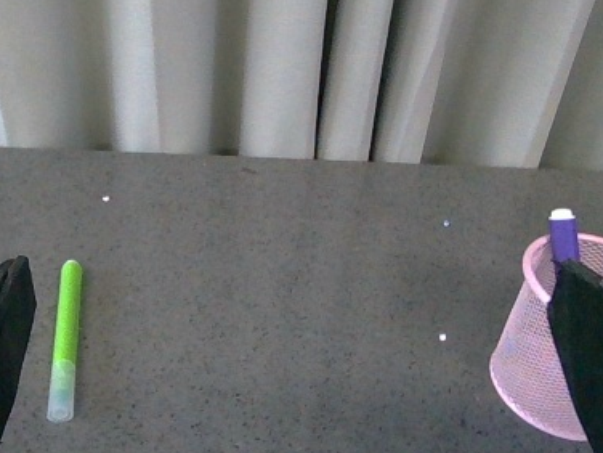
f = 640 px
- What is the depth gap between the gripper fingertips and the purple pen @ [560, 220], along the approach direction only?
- 24.1 centimetres
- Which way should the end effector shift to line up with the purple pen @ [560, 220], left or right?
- Right
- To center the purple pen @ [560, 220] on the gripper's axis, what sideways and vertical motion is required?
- 19.7 centimetres to the right / 16.5 centimetres down
